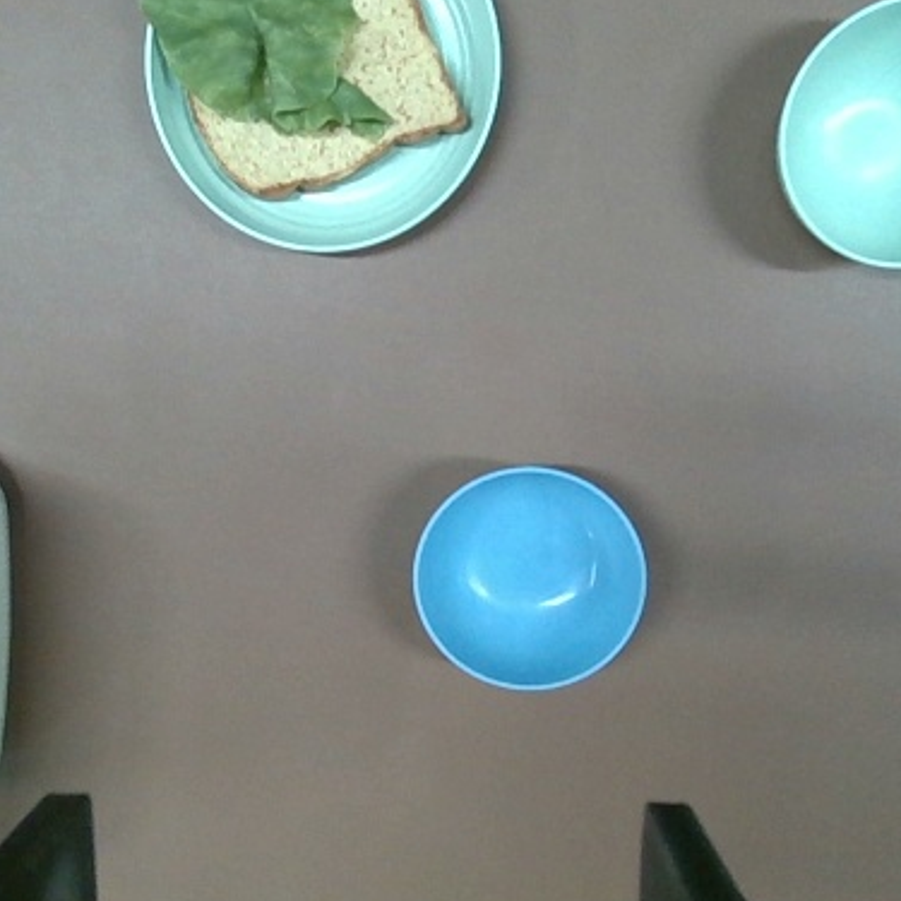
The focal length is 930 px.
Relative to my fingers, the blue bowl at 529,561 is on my right.
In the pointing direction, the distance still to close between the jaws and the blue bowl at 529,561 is 17 inches.
